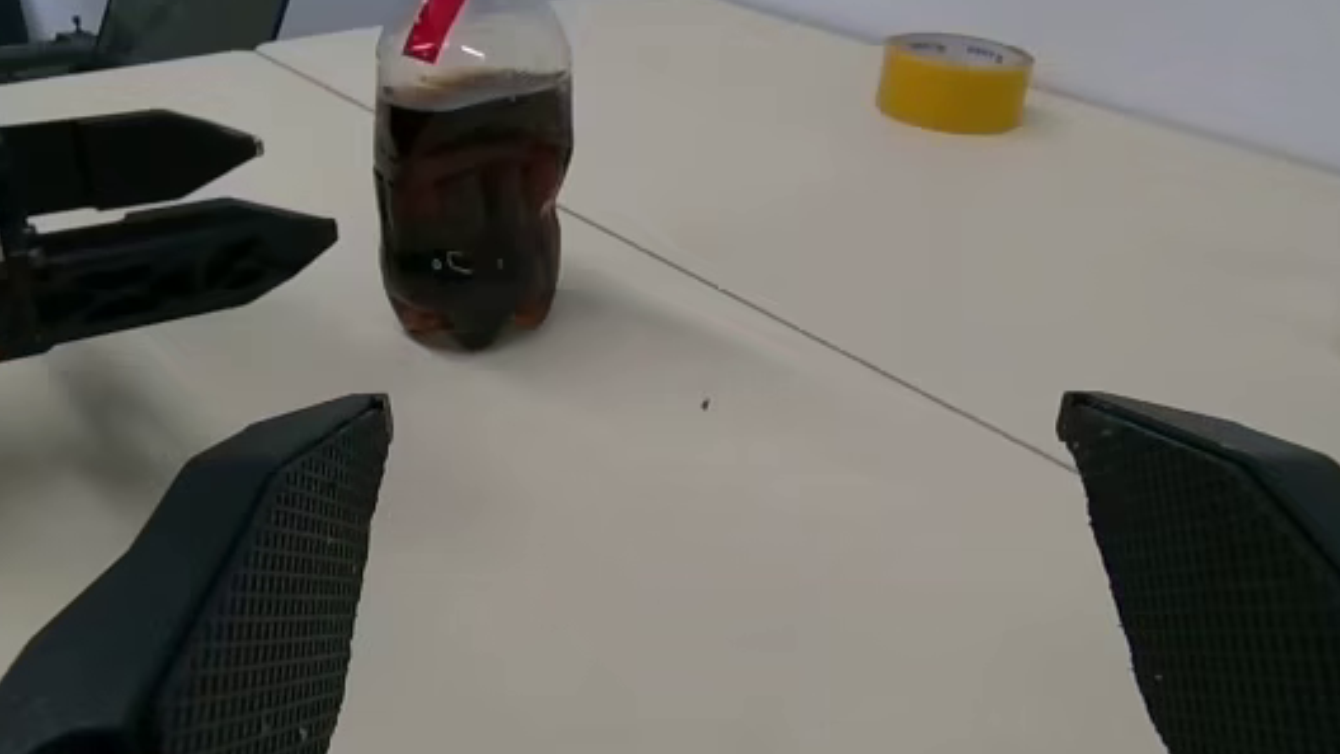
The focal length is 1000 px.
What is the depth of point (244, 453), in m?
0.08
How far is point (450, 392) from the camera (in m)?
0.33
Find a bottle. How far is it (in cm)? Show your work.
Position in the image: (470, 151)
Edge pixels: (376, 109), (569, 109)
Size in pixels = 569 - 376 = 193 px
True size ~ 6.7 cm
Depth = focal length * true size / size in pixels = 1000 * 6.7 / 193 = 34.7 cm
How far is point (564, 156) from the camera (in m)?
0.35
